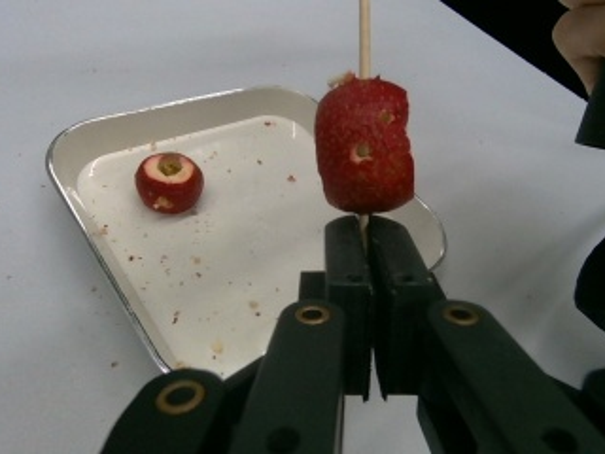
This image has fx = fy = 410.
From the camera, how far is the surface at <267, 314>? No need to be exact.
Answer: 17cm
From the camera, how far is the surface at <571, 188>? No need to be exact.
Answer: 30cm
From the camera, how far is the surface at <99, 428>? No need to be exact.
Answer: 14cm
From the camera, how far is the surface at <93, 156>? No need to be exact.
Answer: 20cm
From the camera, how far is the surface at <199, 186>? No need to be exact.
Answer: 19cm
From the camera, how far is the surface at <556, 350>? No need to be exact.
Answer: 20cm
